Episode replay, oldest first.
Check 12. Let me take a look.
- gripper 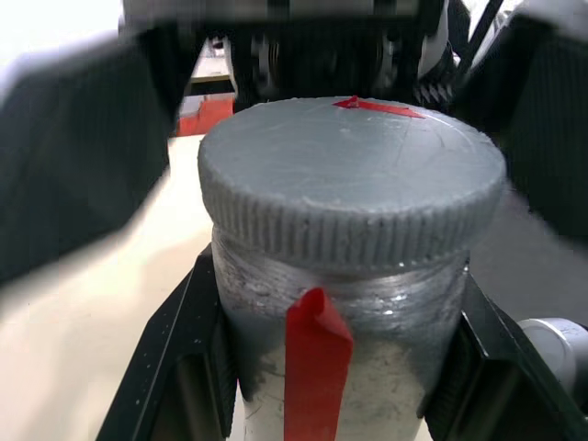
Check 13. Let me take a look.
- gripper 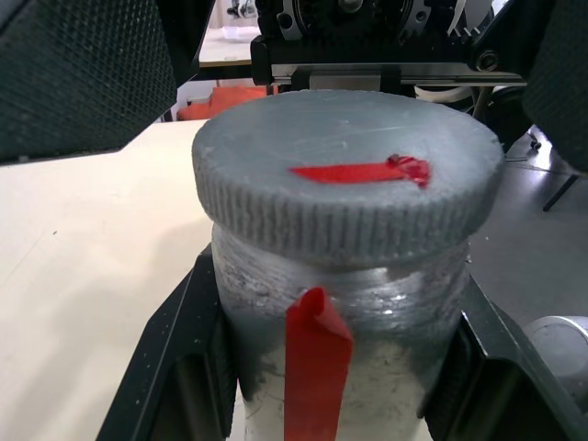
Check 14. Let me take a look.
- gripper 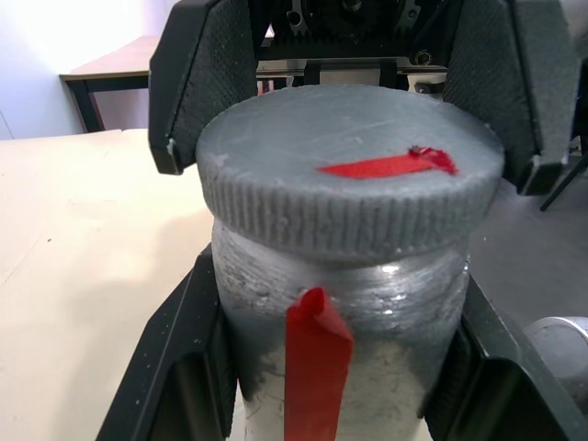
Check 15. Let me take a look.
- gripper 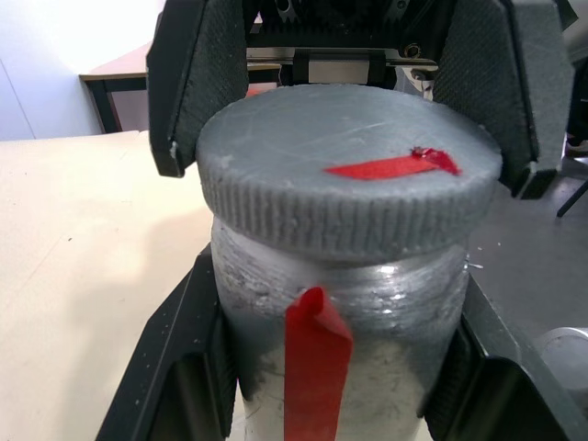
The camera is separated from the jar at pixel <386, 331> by 5.4 centimeters.
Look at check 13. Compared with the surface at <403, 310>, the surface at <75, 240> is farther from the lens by 29.8 centimeters.
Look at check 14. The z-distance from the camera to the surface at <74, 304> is 28.3 centimeters.
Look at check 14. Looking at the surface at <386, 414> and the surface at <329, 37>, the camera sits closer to the surface at <386, 414>.
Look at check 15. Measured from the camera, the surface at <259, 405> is 6.8 centimeters away.
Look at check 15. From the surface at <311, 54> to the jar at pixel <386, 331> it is 8.2 centimeters.
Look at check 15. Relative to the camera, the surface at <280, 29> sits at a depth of 9.9 centimeters.
